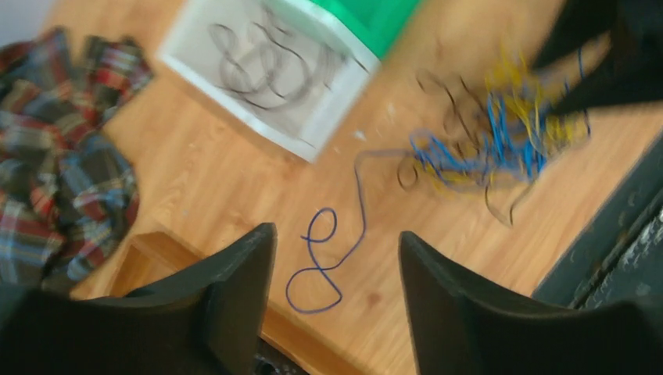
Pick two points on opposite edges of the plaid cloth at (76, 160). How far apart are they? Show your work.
True size ≈ 28.2 cm
Edge pixels: (76, 67), (76, 282)
Size in the image = 282 - 67 = 215 px
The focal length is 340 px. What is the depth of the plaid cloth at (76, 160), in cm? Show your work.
Distance = focal length * true size / size in the image = 340 * 28.2 / 215 = 44.6 cm
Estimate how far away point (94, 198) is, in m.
0.42
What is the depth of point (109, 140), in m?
0.44
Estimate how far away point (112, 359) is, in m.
0.04
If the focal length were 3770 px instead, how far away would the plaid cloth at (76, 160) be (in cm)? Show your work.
Distance = focal length * true size / size in the image = 3770 * 28.2 / 215 = 494.5 cm
